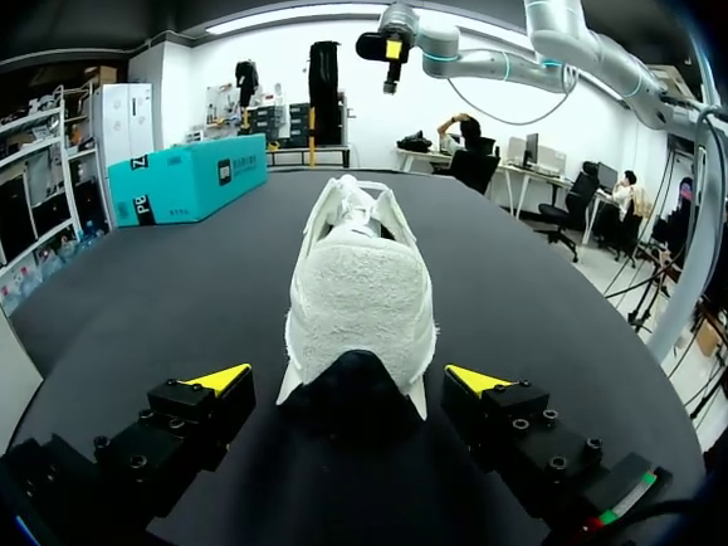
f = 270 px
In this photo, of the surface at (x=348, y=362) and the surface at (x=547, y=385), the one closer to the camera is the surface at (x=348, y=362).
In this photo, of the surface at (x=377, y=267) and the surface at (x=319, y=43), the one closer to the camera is the surface at (x=377, y=267).
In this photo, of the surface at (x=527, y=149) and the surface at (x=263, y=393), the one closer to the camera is the surface at (x=263, y=393).
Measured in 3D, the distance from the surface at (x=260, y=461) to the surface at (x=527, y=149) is 368.1 centimetres.
